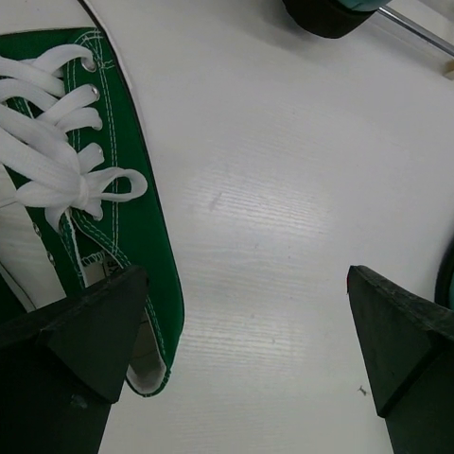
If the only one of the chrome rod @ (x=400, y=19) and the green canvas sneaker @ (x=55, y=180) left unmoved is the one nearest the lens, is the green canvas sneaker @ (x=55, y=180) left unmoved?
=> yes
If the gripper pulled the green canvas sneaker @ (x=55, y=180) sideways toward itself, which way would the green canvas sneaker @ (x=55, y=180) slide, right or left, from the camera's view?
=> right
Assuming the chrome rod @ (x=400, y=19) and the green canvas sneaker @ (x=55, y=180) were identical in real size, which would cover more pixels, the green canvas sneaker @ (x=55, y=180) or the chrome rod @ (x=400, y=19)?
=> the green canvas sneaker
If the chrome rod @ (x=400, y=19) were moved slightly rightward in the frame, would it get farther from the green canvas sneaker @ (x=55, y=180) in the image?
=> yes
